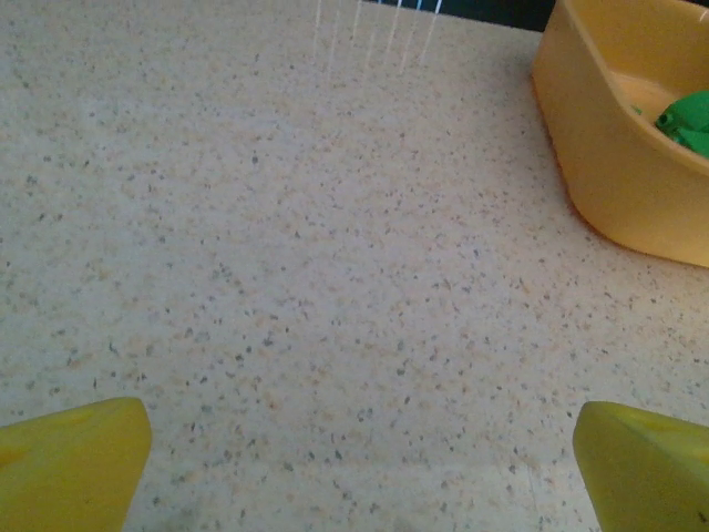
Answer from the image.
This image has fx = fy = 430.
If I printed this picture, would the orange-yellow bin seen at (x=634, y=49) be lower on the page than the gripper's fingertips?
no

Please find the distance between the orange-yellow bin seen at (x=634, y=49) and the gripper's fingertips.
402 millimetres

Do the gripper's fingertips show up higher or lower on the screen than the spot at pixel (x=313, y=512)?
higher

